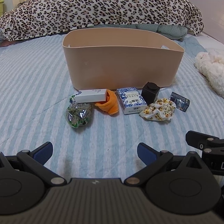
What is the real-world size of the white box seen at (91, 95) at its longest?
approximately 70mm
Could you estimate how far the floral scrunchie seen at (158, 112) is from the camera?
approximately 216mm
